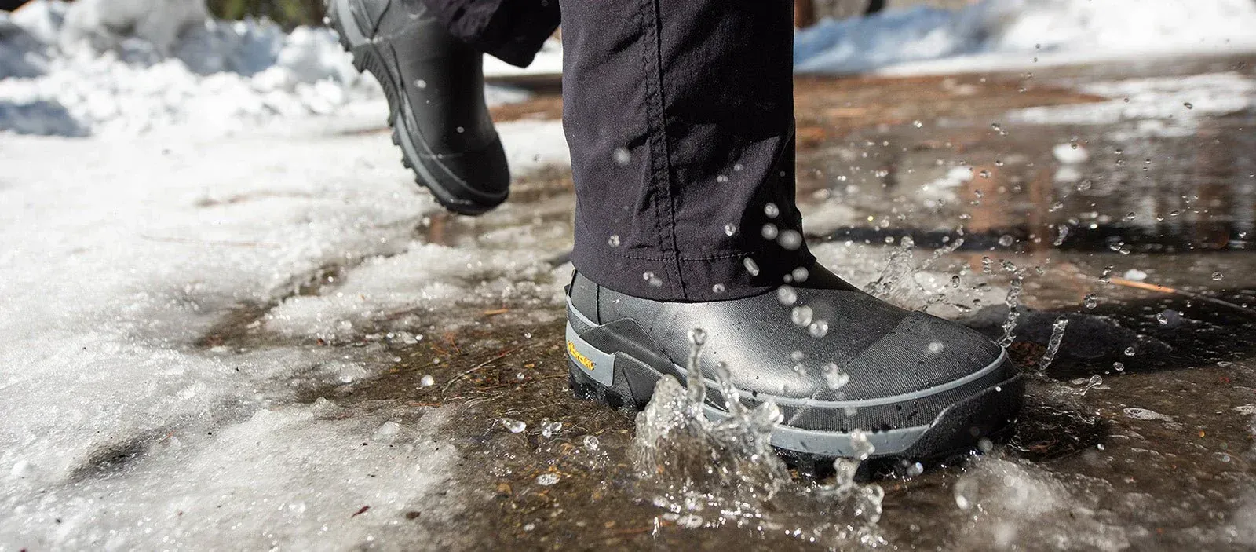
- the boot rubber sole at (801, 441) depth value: 72.5 centimetres.
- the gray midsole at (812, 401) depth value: 72.4 centimetres.
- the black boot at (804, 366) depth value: 73.8 centimetres.
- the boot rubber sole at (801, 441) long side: 27.9 centimetres.
